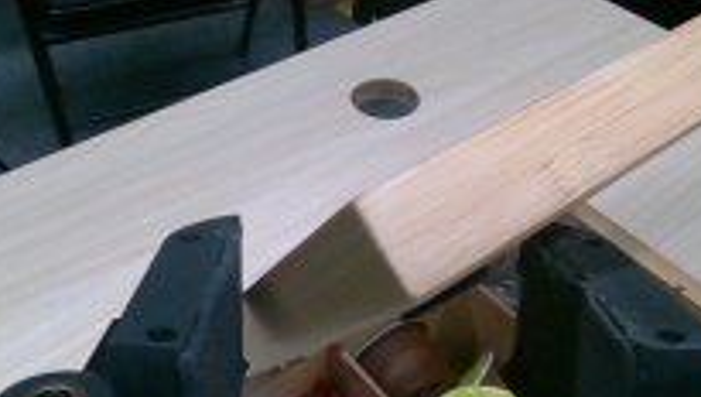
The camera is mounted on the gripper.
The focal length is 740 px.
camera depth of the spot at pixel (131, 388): 7 centimetres
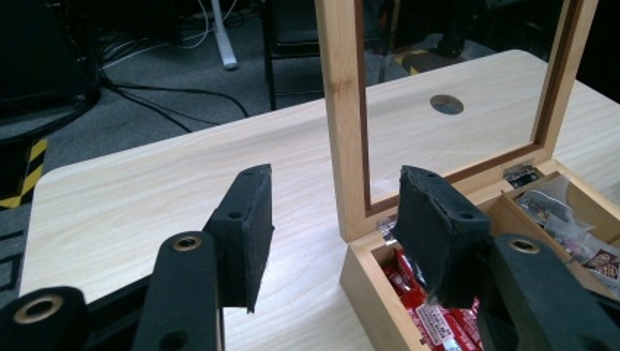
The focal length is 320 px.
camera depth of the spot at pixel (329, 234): 33 centimetres
